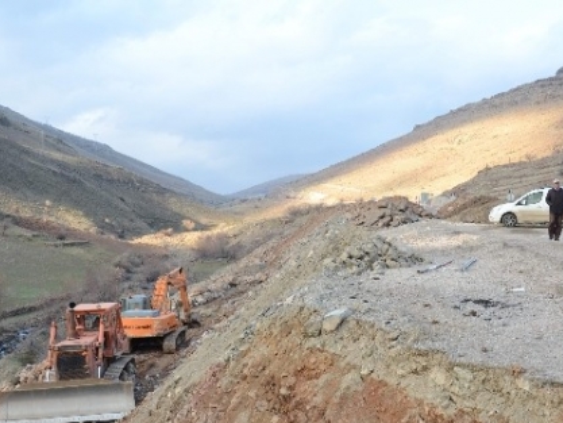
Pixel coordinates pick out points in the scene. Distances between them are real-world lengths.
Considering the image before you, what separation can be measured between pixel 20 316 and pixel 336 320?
79.1 feet

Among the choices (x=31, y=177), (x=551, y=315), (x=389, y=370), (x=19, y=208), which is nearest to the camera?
(x=389, y=370)

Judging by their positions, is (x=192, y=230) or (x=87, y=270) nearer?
(x=87, y=270)

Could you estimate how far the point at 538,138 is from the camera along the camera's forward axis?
6494 cm

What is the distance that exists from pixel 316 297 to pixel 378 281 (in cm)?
206

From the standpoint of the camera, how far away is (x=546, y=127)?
67536 mm

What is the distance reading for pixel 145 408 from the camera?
11608 mm

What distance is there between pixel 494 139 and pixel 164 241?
33.4 m

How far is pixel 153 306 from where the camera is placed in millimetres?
20704

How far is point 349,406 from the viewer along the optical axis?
297 inches

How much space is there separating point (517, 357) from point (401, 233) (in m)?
12.3

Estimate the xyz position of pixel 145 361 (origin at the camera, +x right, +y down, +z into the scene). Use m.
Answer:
(-3.39, 3.73, 19.19)

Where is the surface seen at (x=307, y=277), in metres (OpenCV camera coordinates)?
(0.48, 1.25, 14.46)

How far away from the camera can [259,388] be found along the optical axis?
28.4 feet

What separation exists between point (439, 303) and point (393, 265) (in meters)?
3.68

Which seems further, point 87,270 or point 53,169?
point 53,169

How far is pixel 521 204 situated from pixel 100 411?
15148mm

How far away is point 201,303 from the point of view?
25832mm

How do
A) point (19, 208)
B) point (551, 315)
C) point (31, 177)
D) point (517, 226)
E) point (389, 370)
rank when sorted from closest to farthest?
point (389, 370) → point (551, 315) → point (517, 226) → point (19, 208) → point (31, 177)

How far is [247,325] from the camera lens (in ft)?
37.6

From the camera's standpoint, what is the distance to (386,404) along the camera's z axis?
287 inches

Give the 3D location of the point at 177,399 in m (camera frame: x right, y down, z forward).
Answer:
(-1.38, 2.48, 10.20)

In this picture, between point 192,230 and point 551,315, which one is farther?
point 192,230
